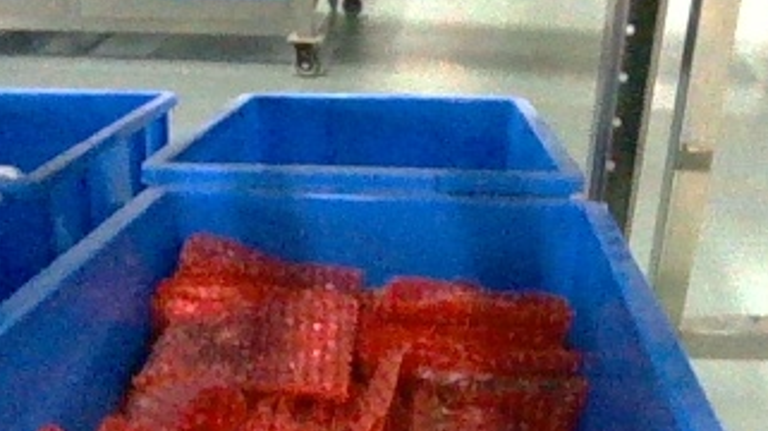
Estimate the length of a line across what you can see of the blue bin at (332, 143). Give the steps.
True span ~ 34.6 cm
Edges: (188, 141), (561, 147)
Apparent span = sqrt((561 - 188)**2 + (147 - 141)**2) = 373 px
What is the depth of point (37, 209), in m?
0.795
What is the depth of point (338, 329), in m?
0.655
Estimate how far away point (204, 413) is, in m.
0.550
